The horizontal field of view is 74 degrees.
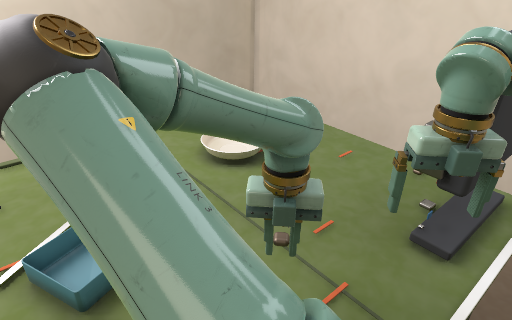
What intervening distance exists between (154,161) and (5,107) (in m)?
0.091

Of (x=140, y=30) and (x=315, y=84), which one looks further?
(x=315, y=84)

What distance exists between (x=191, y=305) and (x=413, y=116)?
2.425 m

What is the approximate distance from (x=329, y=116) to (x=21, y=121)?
2784 millimetres

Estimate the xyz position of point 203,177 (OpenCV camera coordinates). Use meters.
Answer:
(-0.157, 0.052, 1.015)

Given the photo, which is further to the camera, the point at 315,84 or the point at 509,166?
the point at 315,84

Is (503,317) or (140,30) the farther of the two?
(140,30)

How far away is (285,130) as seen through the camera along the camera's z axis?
0.405m

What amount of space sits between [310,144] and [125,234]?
295mm

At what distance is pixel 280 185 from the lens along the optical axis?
460mm

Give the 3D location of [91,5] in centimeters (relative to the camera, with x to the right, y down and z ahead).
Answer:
(-110.1, -103.4, 227.5)

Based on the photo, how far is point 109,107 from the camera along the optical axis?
205 millimetres

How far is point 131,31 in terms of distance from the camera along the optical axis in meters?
2.504

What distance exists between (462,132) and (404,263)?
1.279 feet

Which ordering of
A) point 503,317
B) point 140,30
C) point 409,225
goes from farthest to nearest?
1. point 140,30
2. point 503,317
3. point 409,225

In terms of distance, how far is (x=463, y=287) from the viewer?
66.6 cm

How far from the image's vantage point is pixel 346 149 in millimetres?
1195

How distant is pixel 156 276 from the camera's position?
0.574ft

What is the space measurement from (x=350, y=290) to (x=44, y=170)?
60.4 cm

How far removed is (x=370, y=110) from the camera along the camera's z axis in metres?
2.538

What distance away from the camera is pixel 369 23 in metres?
2.340

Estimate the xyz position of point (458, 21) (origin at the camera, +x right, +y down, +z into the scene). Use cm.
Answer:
(115.2, -78.8, 193.3)

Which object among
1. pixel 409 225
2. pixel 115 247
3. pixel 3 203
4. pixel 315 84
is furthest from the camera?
pixel 315 84
